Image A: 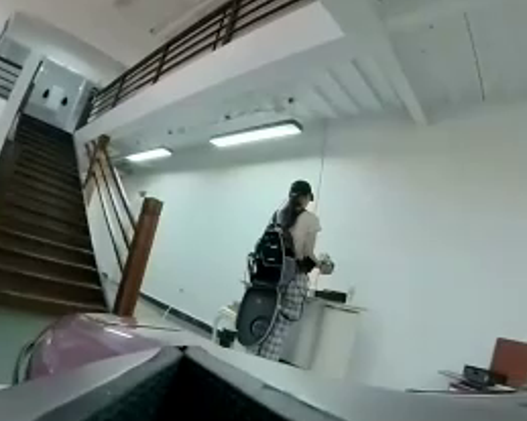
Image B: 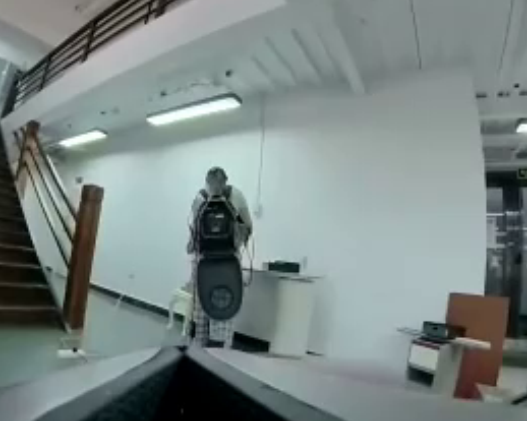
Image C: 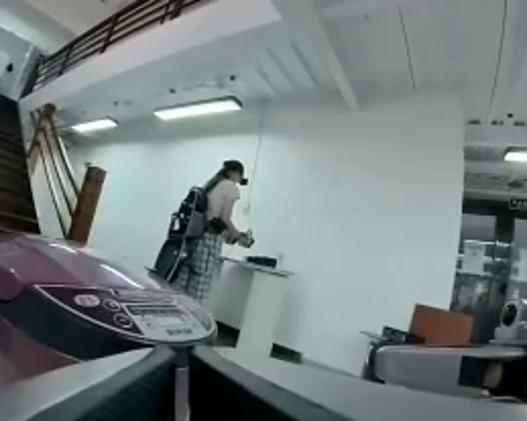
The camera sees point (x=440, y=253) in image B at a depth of 2.37 metres.
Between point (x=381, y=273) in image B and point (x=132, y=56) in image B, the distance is 2.82 metres.
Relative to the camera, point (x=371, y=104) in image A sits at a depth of 2.97 metres.
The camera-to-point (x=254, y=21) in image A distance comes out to 2.73 metres.
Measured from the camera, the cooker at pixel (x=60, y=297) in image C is 0.22 metres away.
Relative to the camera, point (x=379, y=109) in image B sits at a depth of 2.72 metres.
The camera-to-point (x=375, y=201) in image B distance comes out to 2.64 metres.
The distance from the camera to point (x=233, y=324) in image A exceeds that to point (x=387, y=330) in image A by 0.44 metres.
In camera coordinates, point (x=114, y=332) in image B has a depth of 2.45 metres.
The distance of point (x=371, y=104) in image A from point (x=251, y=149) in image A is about 1.59 metres.
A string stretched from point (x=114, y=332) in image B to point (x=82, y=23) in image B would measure 7.19 metres.
